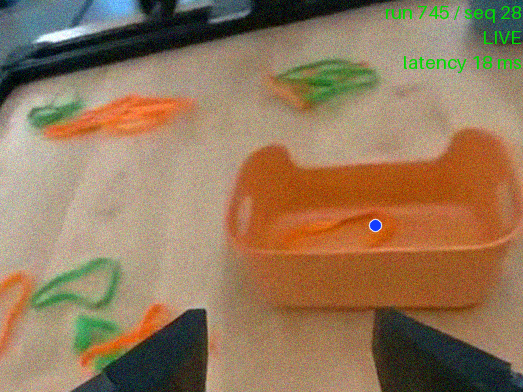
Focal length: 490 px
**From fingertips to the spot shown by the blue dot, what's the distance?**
The distance separating the spot shown by the blue dot from the fingertips is 0.228 meters.

